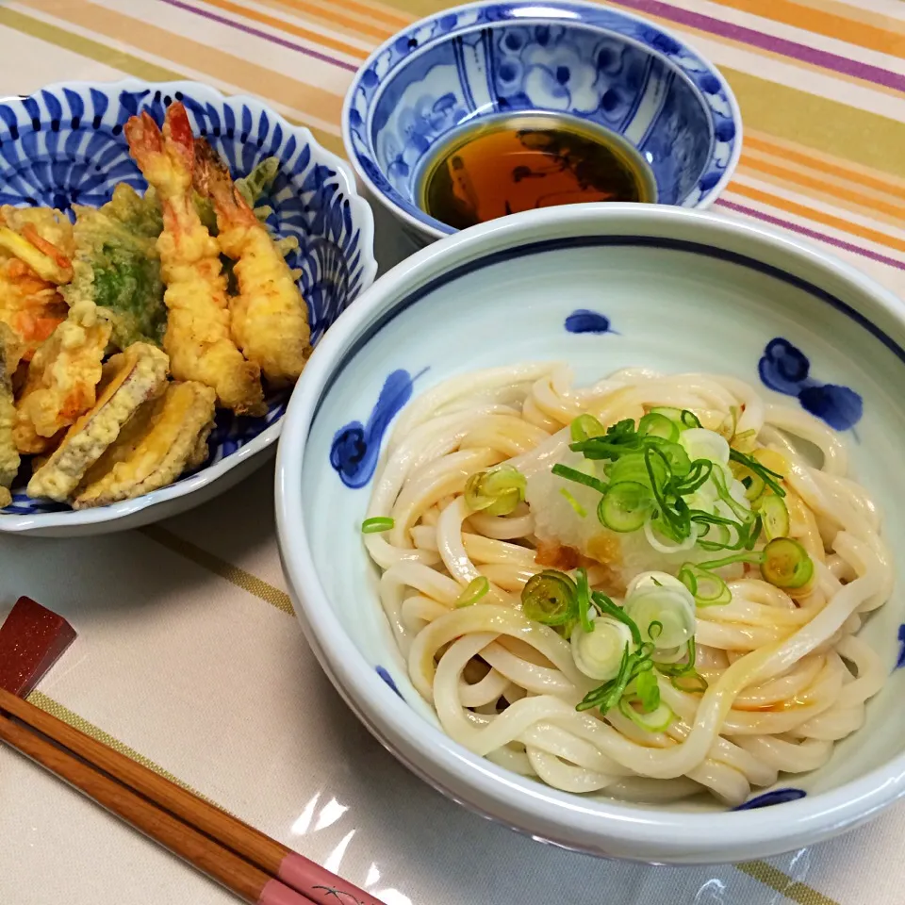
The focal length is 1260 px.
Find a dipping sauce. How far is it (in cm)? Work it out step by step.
Location: (528, 170)
Edge pixels: (420, 179), (643, 160)
Apparent size = sqrt((643 - 420)^2 + (179 - 160)^2) = 224 px
Real size ≈ 9.1 cm
Depth = focal length * real size / apparent size = 1260 * 9.1 / 224 = 51.2 cm
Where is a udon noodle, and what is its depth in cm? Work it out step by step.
Location: (634, 559)
Edge pixels: (374, 495), (883, 668)
Apparent size = sqrt((883 - 374)^2 + (668 - 495)^2) = 538 px
Real size ≈ 14.7 cm
Depth = focal length * real size / apparent size = 1260 * 14.7 / 538 = 34.4 cm
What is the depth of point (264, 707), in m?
0.38
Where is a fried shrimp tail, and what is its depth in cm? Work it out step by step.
Location: (190, 270)
Edge pixels: (148, 114), (230, 408)
Apparent size = sqrt((230 - 148)^2 + (408 - 114)^2) = 305 px
Real size ≈ 10.5 cm
Depth = focal length * real size / apparent size = 1260 * 10.5 / 305 = 43.4 cm
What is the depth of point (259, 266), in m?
0.43
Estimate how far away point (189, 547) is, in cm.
41.3
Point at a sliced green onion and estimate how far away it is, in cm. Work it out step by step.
Location: (663, 613)
Edge pixels: (633, 590), (694, 635)
Apparent size = sqrt((694 - 633)^2 + (635 - 590)^2) = 76 px
Real size ≈ 2.0 cm
Depth = focal length * real size / apparent size = 1260 * 2.0 / 76 = 33.2 cm
